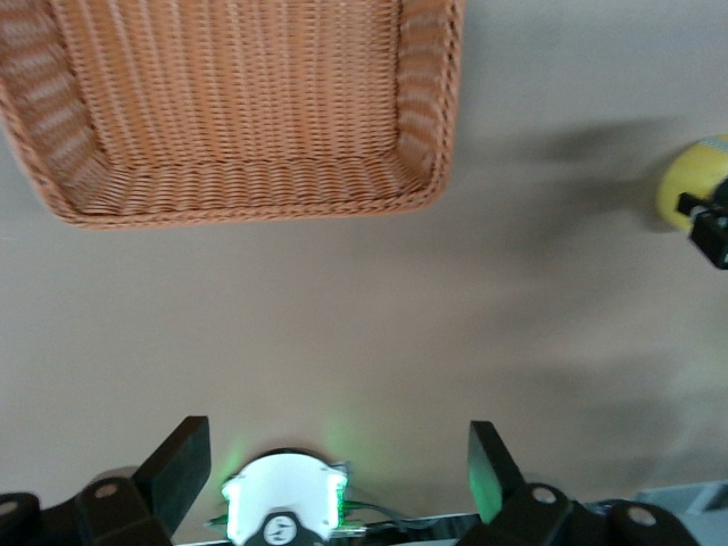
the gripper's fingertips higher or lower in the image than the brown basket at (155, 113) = lower
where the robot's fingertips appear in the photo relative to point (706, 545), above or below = above
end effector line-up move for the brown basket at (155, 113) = 18 cm left, 19 cm up
